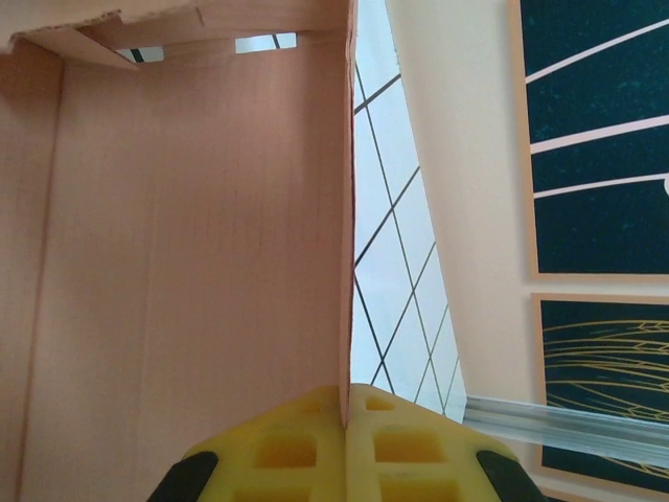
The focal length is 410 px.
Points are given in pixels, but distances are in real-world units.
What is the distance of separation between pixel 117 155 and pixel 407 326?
0.33m

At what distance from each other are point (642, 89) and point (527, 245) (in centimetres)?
19.4

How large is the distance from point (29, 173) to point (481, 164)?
0.43 metres

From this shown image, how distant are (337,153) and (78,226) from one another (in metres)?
0.10

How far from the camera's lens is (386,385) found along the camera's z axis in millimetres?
377

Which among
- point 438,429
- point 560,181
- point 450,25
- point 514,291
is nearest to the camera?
point 438,429

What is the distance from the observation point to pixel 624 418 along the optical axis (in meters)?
0.59

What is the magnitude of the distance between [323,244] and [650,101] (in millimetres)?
402

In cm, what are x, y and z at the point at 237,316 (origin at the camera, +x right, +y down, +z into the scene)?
(-3.3, 2.1, 14.1)

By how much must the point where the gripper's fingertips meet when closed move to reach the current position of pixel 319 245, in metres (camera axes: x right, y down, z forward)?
(-0.007, -0.038, 0.046)

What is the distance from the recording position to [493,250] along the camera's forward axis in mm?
521

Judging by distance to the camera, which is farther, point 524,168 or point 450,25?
point 524,168

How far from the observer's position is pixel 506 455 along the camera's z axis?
0.06 m

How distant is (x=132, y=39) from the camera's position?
14.7 centimetres

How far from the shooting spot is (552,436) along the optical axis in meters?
0.62

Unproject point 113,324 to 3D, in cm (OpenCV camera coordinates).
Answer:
(-7.9, 2.5, 14.7)

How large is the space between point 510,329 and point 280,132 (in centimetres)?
53.4

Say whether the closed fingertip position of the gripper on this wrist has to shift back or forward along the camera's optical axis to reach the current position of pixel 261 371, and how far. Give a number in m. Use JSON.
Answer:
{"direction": "forward", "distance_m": 0.045}

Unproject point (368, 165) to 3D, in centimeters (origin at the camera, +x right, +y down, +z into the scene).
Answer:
(2.9, -7.6, 35.0)

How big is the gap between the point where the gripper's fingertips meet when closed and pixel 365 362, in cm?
25.5

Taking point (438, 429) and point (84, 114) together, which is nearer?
point (438, 429)

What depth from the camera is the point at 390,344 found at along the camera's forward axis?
1.266 feet

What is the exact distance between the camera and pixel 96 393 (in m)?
0.15

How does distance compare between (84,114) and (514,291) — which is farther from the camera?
(514,291)

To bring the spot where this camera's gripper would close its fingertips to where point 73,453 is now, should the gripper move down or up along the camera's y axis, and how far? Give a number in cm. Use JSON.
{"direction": "down", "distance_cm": 3.6}

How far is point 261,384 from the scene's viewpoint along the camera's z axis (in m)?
0.14

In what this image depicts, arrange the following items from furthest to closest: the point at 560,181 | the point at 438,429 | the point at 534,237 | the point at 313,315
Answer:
the point at 534,237 > the point at 560,181 > the point at 313,315 > the point at 438,429
